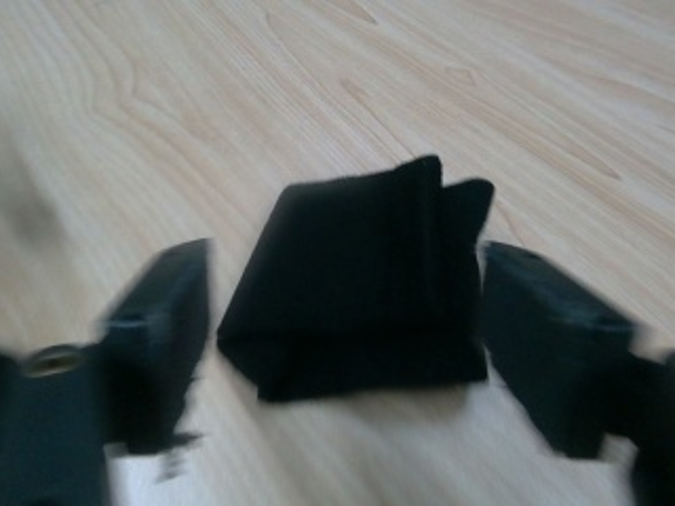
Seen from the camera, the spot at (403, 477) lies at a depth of 0.161 meters.
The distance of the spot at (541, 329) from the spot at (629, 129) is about 0.228 meters.
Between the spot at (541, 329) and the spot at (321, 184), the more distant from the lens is the spot at (321, 184).
